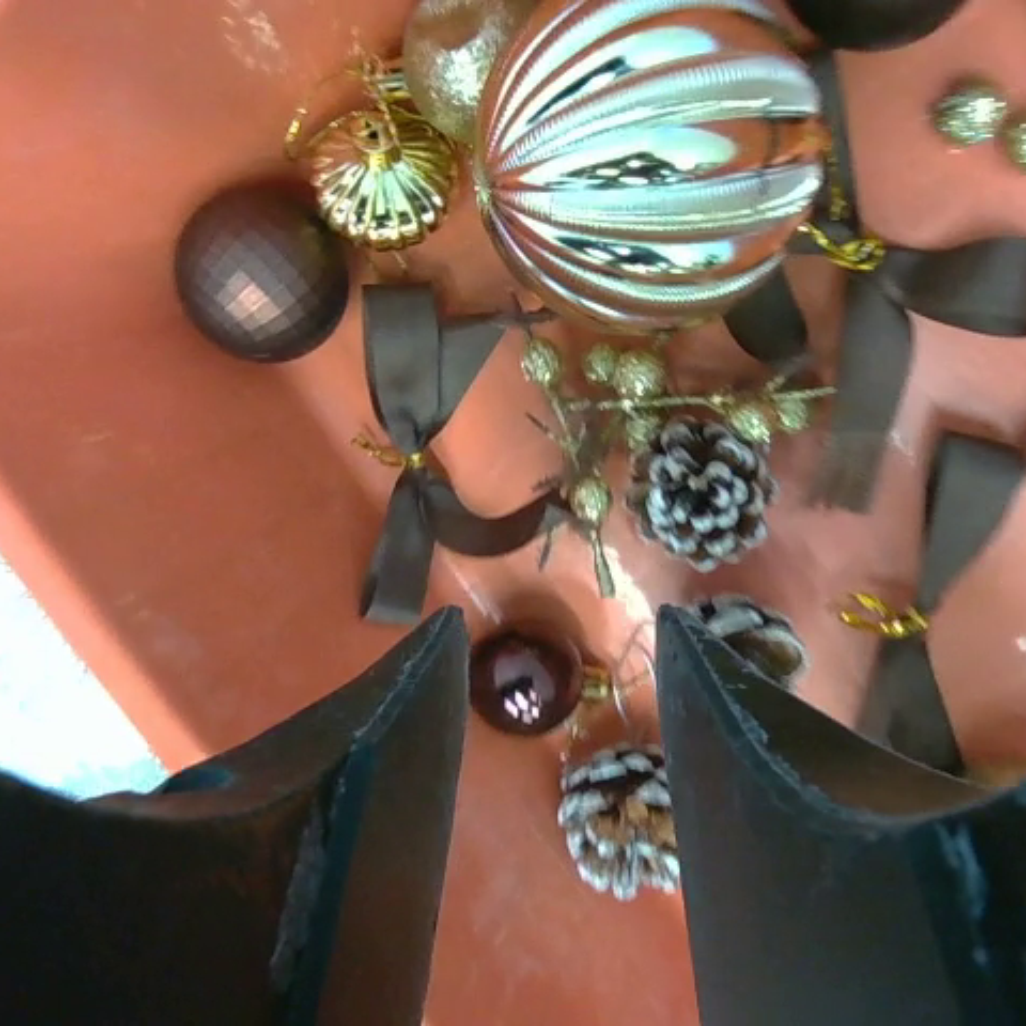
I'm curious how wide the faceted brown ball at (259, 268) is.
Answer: Best guess: 4 cm.
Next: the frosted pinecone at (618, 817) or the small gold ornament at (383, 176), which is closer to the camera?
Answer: Looks like the small gold ornament.
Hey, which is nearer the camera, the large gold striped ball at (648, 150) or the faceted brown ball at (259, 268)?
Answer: It looks like the large gold striped ball is nearer.
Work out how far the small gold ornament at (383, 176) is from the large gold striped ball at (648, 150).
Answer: Roughly 9 cm in a straight line.
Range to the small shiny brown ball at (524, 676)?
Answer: It's 25 cm away.
